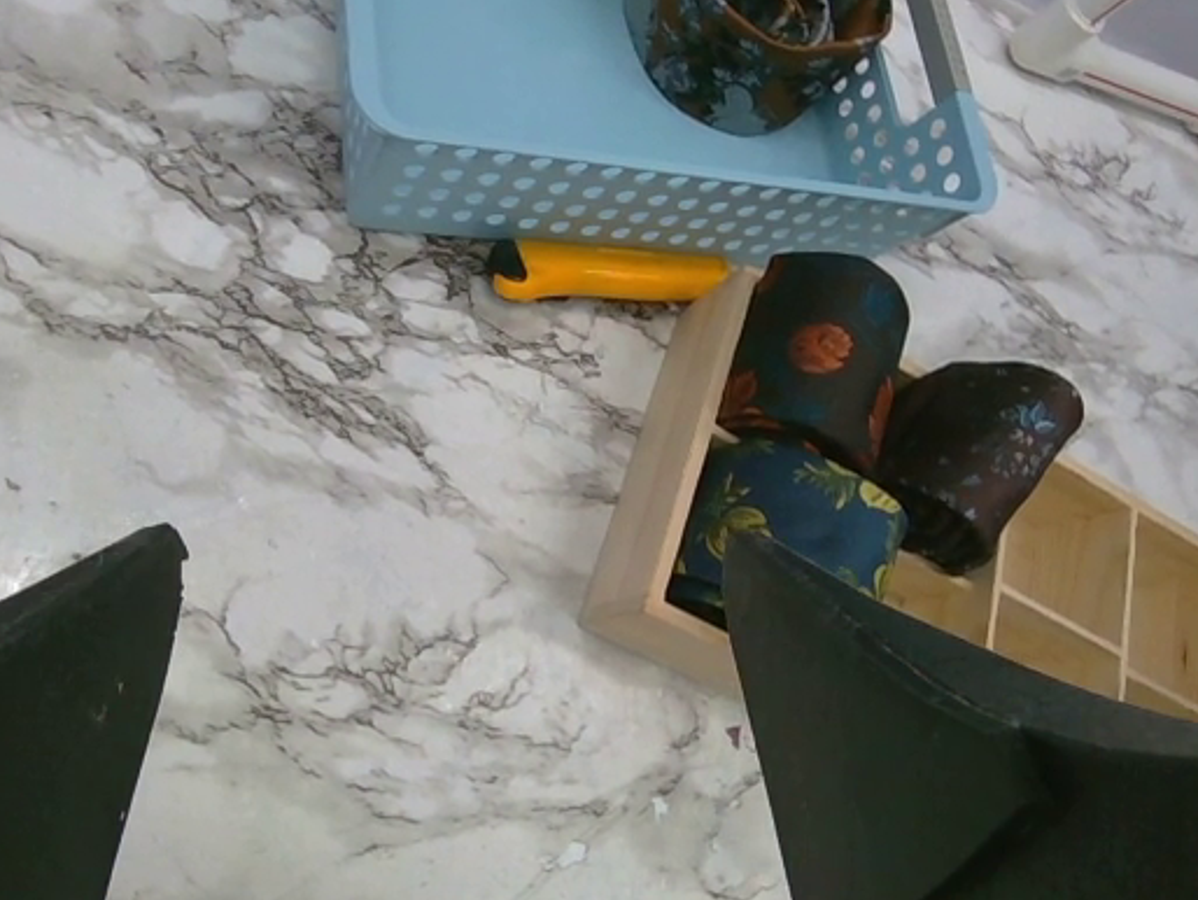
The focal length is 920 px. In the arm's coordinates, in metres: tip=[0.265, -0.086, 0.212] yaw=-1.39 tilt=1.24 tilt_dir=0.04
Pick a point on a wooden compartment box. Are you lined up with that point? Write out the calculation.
Wooden compartment box: at (1103, 598)
Spot straight below the gripper: (267, 662)
Gap right in the picture ≈ 0.374 m
Gap up in the picture ≈ 0.036 m
Picture right, in the arm's axes = (cos(yaw), sin(yaw)) = (cos(-1.39), sin(-1.39)) = (0.180, -0.984)
Picture up, in the arm's axes = (-sin(yaw), cos(yaw)) = (0.984, 0.180)
Move = gap right × picture right + gap up × picture up = 0.374 × (0.180, -0.984) + 0.036 × (0.984, 0.180) = (0.103, -0.362) m
Target = tip + move = (0.265, -0.086) + (0.103, -0.362) = (0.368, -0.448) m
Distance to move = √(0.103² + (-0.362)²) = 0.376 m
Lined up (within 0.02 m)? 0.376 ≥ 0.02, so no
